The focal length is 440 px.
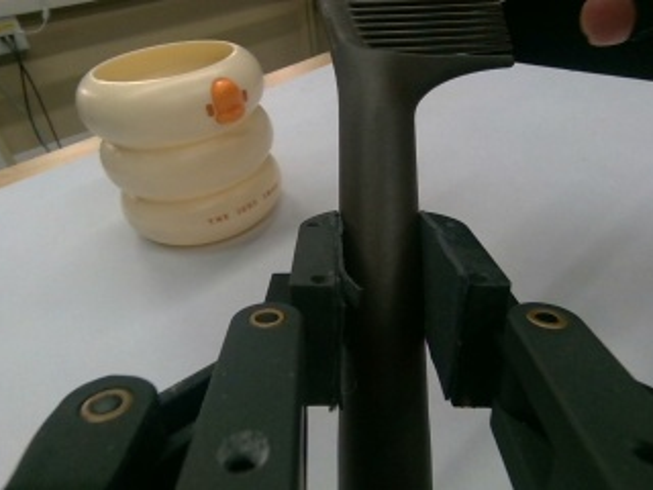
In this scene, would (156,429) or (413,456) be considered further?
(413,456)

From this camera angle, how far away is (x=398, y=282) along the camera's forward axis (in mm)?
88

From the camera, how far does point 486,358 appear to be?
0.076 m

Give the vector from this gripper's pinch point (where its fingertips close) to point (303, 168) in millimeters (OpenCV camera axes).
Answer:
(-30, -67, 231)

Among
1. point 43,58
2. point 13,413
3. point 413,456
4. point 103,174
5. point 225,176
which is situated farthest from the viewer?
point 43,58

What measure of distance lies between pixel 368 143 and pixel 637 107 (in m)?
0.382

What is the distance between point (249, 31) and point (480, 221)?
1.641 m

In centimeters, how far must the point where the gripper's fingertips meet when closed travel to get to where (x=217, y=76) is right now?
16.0

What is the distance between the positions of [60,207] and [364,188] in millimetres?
321

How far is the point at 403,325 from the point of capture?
0.088 m

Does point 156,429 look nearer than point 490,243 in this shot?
Yes

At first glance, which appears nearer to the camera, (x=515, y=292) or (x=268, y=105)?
(x=515, y=292)

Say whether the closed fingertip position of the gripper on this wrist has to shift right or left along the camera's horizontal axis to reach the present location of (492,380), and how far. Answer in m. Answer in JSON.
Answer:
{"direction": "right", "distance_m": 0.018}

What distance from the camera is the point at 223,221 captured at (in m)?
0.259

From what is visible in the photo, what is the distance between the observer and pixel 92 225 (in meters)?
0.308

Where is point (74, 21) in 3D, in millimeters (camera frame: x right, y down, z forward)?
(-730, -649, 1289)

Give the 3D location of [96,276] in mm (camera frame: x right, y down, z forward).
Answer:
(-135, 19, 262)

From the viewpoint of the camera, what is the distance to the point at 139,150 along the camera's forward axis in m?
0.239

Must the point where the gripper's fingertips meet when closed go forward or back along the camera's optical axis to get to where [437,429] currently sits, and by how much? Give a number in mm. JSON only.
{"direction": "forward", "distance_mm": 54}

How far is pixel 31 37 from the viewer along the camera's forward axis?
1248 mm

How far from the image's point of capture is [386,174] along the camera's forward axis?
3.51 inches

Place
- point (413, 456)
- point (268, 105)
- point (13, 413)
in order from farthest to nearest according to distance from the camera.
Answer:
1. point (268, 105)
2. point (13, 413)
3. point (413, 456)

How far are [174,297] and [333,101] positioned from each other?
0.287m

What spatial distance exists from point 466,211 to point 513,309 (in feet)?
0.703

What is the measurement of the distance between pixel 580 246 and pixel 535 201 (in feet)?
0.157

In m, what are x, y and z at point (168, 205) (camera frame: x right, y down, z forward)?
(-0.090, -0.023, 0.255)

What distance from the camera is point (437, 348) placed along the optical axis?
0.273 ft
